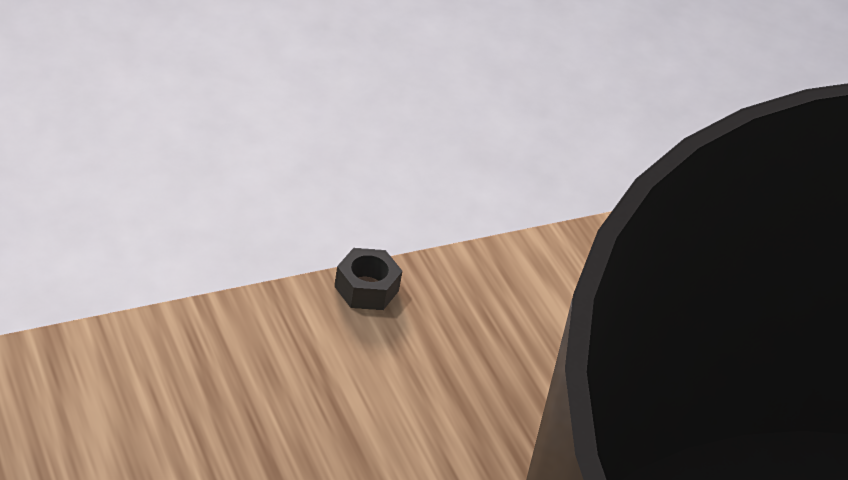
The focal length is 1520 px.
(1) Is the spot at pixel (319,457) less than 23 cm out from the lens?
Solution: no
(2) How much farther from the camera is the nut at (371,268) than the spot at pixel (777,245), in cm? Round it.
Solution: 6
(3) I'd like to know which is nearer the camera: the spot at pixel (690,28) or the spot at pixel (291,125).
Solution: spot at pixel (291,125)
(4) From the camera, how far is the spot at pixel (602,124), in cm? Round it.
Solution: 143
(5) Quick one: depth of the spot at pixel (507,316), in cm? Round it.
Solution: 35
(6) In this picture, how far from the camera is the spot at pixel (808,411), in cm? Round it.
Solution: 32
